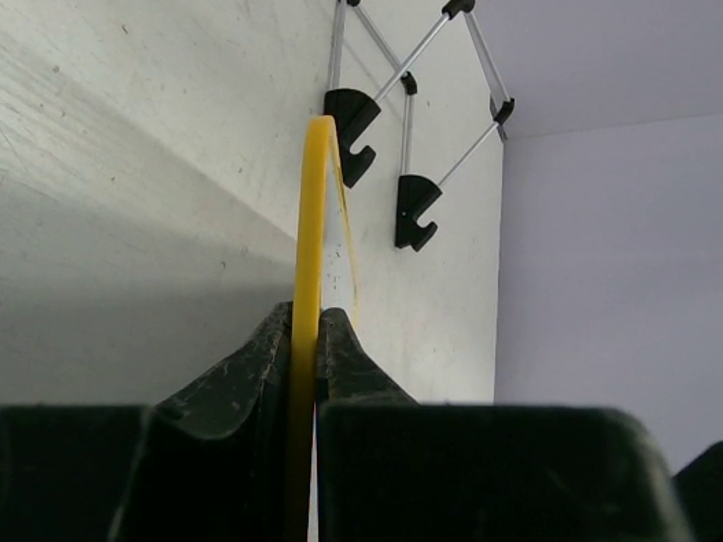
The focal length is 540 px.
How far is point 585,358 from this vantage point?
0.862 m

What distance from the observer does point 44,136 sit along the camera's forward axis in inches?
7.63

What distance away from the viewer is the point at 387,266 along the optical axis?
0.487 meters

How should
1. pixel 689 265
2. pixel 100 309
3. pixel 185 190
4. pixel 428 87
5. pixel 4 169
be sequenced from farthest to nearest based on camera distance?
pixel 689 265
pixel 428 87
pixel 185 190
pixel 100 309
pixel 4 169

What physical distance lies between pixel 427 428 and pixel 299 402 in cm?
7.8

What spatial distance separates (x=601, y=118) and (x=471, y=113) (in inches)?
12.15

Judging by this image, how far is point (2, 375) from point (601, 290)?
87.0 cm

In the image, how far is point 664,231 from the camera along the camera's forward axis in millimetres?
876

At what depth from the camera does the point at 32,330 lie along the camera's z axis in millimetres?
189

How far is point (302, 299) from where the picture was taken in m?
0.118

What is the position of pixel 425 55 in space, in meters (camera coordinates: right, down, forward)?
(0.072, -0.241, 0.601)

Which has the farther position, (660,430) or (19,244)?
(660,430)

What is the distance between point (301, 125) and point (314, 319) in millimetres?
267

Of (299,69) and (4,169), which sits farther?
(299,69)

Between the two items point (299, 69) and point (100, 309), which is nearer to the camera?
point (100, 309)

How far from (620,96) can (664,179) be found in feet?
0.501

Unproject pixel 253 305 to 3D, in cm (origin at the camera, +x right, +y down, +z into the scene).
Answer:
(-6.3, 2.0, 30.8)

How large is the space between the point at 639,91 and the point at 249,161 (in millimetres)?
792

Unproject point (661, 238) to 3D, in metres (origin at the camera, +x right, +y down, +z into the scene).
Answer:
(0.474, -0.052, 0.874)

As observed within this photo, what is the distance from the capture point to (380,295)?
0.472 metres

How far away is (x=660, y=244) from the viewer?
872mm

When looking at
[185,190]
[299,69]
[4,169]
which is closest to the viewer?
[4,169]

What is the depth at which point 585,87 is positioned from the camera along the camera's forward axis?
87.6 centimetres
